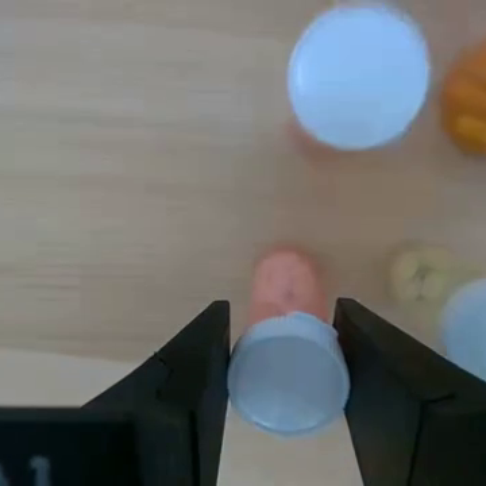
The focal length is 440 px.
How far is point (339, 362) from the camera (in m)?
0.086
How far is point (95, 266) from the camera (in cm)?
17.4
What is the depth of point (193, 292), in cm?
17.0
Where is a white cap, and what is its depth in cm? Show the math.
Pixel: (358, 66)
Opposite edges: (288, 76), (428, 76)
Size in the image = 428 - 288 = 140 px
Actual size ≈ 2.7 cm
Depth = focal length × actual size / size in the image = 440 × 2.7 / 140 = 8.5 cm
